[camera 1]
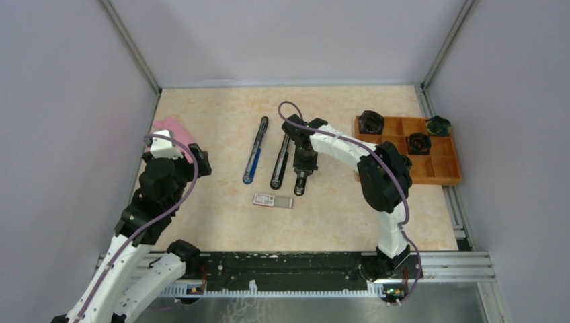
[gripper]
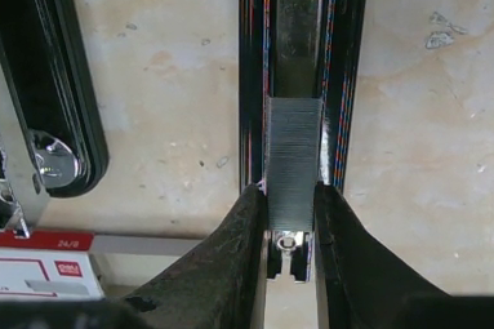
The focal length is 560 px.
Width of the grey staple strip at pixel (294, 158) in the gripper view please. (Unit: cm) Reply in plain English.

It measures about 1.3cm.

